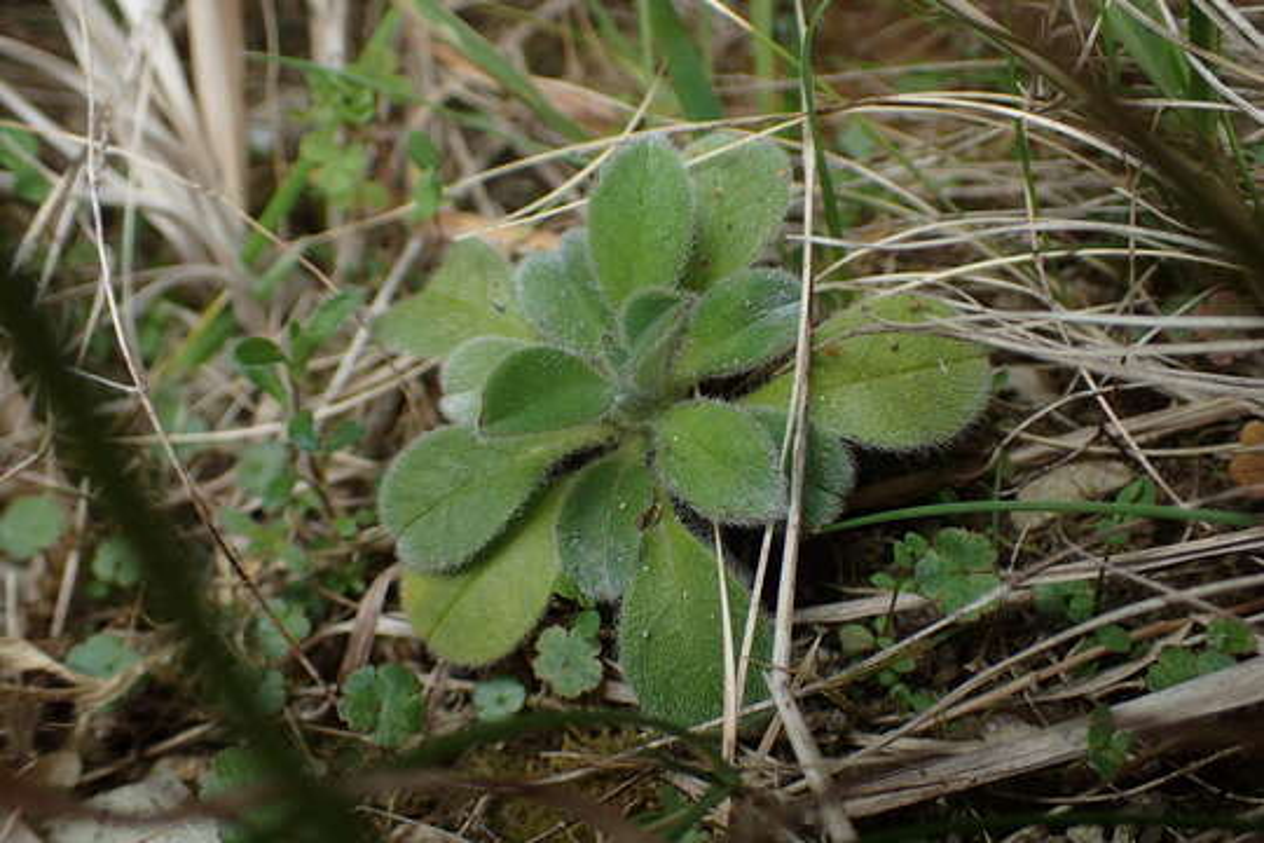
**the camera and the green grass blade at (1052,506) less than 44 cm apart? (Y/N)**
Y

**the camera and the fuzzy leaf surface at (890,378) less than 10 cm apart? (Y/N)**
N

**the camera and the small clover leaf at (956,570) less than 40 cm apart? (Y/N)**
Y

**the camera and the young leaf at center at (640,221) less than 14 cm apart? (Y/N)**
N

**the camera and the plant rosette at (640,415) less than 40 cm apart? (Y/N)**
Y

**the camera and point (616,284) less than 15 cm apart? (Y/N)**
N

